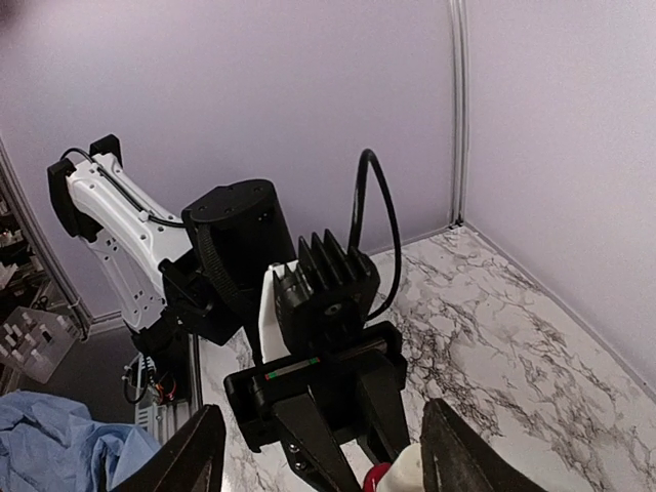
**I need the actual distance from the surface at x=326, y=356 to the surface at x=397, y=64, not the on-screen one.**
They're about 71.1 cm apart.

**Report the depth value at the surface at x=361, y=434.**
Close to 18.1 cm.

**Looking at this photo, what's the depth of the surface at x=326, y=356?**
About 18.1 cm from the camera.

